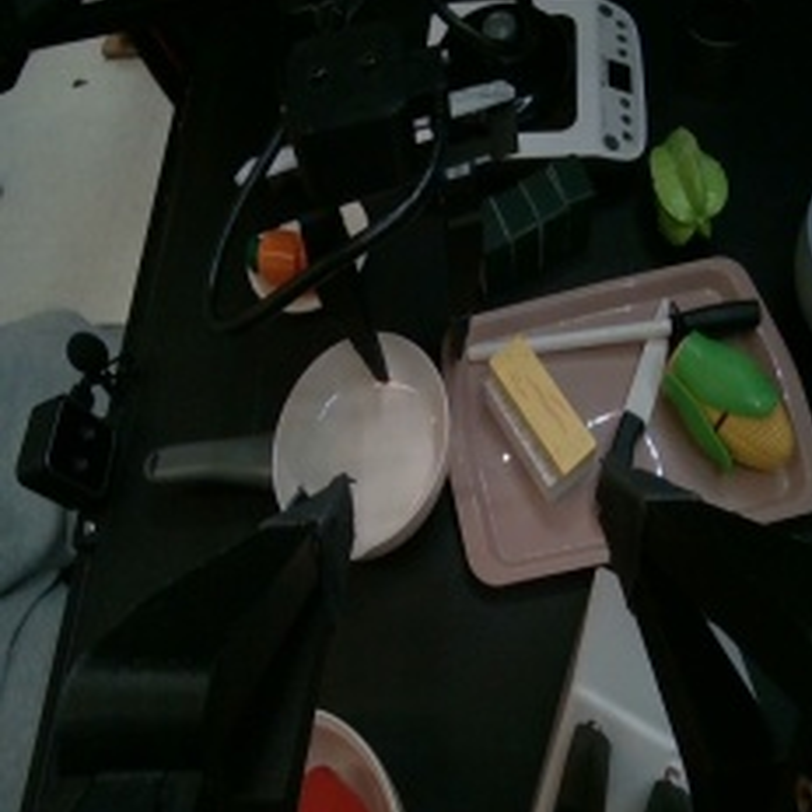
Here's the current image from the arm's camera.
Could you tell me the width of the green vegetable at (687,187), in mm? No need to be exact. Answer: 50 millimetres
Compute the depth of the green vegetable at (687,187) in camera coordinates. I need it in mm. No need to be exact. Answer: 395 millimetres
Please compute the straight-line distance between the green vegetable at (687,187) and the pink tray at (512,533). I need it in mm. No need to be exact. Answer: 230 millimetres
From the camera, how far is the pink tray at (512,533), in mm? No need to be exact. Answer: 342 millimetres
